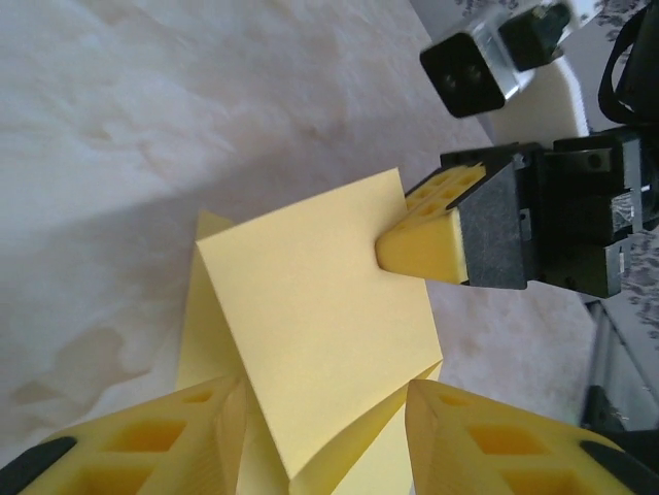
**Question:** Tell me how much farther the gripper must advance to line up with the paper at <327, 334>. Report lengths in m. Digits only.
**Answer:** 0.067

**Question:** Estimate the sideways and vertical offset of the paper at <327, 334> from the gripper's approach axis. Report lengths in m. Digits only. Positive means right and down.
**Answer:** 0.001, 0.033

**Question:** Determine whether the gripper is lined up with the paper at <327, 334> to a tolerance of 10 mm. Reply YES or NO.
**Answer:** NO

